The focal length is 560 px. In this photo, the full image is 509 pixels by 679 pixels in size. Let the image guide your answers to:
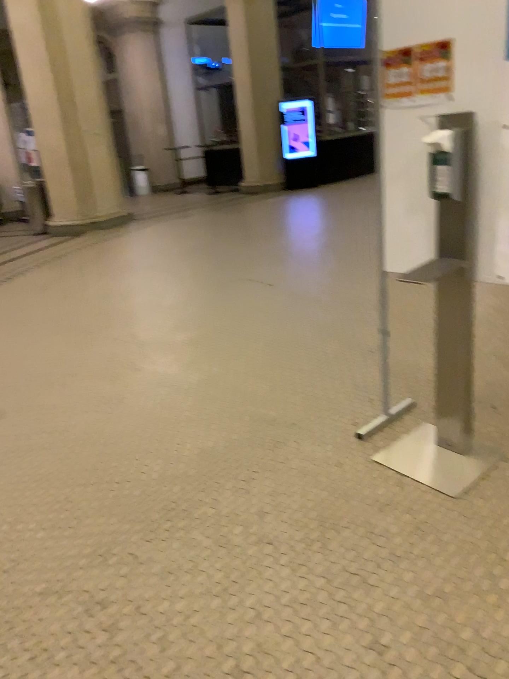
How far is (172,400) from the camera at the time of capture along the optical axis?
3.12 m

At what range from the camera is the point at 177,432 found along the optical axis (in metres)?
2.80

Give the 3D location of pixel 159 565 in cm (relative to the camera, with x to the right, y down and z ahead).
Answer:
(-32, 80, 193)

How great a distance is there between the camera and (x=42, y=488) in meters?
2.46

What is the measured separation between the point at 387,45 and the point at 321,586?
193cm

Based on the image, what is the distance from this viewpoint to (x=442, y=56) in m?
1.96

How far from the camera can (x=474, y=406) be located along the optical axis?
2744mm

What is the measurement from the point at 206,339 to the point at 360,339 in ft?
3.50

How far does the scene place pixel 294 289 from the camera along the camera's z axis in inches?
191

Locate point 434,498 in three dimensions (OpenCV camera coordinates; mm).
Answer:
(679, 623, 2104)

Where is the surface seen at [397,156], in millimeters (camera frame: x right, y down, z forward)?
(559, -680, 2180)

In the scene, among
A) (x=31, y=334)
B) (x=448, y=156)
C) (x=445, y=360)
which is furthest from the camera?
(x=31, y=334)

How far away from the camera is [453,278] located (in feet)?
6.91

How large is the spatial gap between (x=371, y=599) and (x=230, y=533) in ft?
1.85

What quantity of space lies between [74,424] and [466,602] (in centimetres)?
208

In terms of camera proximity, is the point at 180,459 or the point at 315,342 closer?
the point at 180,459

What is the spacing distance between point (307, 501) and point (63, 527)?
0.95m

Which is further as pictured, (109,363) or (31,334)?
(31,334)

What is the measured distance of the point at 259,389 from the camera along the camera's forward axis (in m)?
3.14

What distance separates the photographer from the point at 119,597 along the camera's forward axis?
1.82 metres

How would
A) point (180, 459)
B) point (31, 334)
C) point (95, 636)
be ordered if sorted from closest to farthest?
point (95, 636)
point (180, 459)
point (31, 334)

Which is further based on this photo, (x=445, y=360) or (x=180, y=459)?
(x=180, y=459)

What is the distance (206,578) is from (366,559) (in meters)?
0.53
